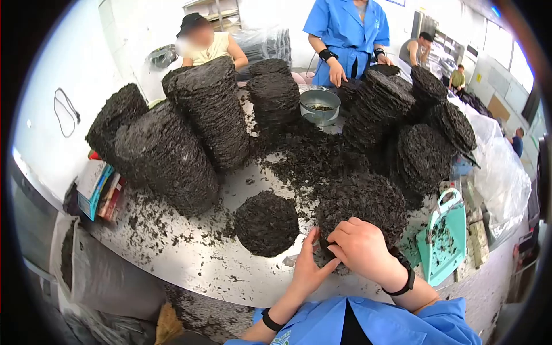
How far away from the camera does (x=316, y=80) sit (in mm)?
1096

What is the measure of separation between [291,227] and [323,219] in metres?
0.177

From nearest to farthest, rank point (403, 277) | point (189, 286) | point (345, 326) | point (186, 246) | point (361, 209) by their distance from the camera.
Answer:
point (345, 326), point (403, 277), point (361, 209), point (189, 286), point (186, 246)

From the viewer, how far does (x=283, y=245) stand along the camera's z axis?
498mm

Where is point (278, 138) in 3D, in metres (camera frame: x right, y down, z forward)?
(-0.017, -0.170, 0.735)

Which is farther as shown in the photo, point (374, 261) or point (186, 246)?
point (186, 246)

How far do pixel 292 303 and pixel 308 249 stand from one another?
0.124 m

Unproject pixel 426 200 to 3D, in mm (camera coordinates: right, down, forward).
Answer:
(610, 91, 559)

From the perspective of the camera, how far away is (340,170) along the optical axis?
62.7 cm

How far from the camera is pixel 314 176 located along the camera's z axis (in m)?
0.637

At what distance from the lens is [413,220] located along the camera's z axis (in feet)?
1.670

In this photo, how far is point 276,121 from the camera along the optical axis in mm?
772

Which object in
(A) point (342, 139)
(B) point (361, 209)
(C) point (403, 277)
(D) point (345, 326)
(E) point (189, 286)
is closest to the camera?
(D) point (345, 326)

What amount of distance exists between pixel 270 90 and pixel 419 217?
76.7 cm

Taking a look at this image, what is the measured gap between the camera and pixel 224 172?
2.197ft

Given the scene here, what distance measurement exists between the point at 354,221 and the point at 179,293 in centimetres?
140.6

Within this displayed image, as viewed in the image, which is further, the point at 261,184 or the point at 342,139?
the point at 342,139

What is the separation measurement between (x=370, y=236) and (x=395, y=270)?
0.080 meters

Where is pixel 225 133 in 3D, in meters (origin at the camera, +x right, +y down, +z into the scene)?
(-0.183, -0.147, 0.547)

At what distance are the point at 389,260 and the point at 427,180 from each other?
321 millimetres

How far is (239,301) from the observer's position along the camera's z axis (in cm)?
42.4

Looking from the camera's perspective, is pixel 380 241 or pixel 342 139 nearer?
pixel 380 241

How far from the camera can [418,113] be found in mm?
669
